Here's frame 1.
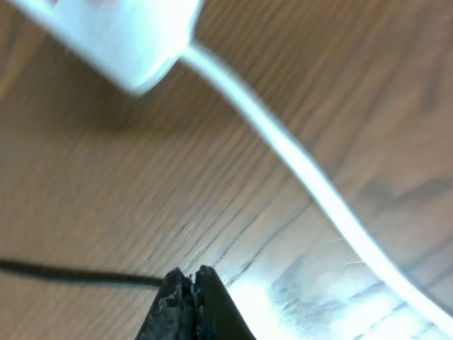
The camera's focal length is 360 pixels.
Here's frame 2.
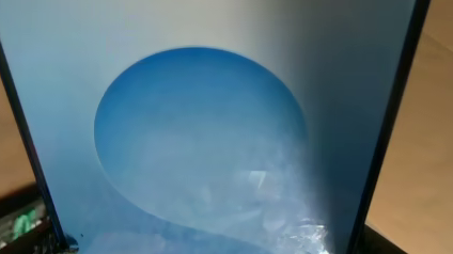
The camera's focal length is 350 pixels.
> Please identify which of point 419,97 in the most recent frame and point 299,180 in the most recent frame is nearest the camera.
point 299,180 in the most recent frame
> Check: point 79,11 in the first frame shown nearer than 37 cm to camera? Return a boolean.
true
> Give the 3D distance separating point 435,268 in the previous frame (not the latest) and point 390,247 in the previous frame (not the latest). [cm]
2.4 cm
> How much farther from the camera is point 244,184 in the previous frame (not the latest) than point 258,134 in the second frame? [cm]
11.5 cm
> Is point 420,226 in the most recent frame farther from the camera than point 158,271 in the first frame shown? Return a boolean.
true
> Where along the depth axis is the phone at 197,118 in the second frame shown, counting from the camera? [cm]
7.0 cm
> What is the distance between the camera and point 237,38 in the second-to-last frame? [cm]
18.2 cm
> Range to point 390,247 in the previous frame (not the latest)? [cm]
19.2 cm
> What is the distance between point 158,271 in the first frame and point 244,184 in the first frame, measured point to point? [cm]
6.6 cm
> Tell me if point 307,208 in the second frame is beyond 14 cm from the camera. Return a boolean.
false
